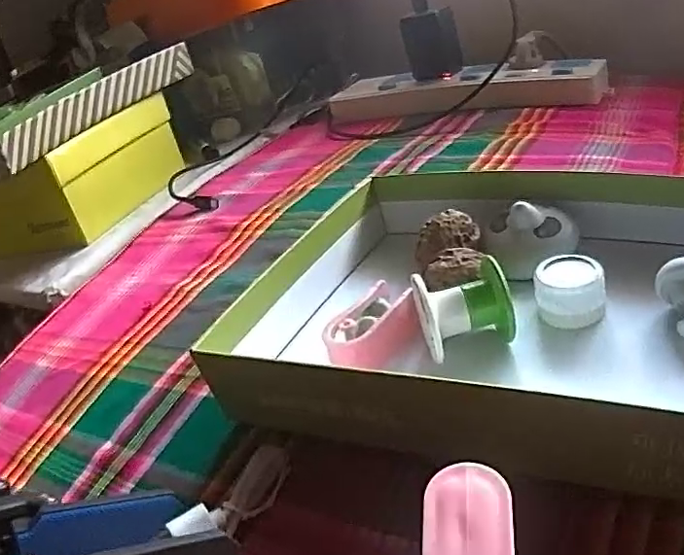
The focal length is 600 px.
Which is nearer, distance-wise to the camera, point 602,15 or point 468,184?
point 468,184

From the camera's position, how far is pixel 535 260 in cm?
24.3

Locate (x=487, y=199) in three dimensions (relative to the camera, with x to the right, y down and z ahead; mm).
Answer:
(68, -39, 282)

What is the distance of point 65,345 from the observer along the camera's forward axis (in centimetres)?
35.8

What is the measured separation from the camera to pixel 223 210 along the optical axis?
451 millimetres

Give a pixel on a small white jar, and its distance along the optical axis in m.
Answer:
(569,292), 0.207 m

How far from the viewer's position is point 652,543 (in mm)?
131

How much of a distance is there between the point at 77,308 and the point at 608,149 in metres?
0.373

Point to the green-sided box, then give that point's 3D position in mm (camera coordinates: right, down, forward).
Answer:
[564,450], at (59, 45, 147)

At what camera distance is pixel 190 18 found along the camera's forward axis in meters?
0.613

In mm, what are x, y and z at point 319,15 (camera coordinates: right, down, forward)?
(-41, -329, 699)

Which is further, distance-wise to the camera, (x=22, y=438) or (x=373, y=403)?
(x=22, y=438)

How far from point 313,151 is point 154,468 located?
0.351 metres

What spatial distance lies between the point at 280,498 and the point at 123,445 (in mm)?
96

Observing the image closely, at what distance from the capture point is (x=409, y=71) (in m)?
0.697

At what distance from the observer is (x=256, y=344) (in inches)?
9.52

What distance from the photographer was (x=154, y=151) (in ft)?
1.898

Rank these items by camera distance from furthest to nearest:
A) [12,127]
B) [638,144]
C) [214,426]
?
1. [12,127]
2. [638,144]
3. [214,426]

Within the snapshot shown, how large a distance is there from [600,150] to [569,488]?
0.884ft
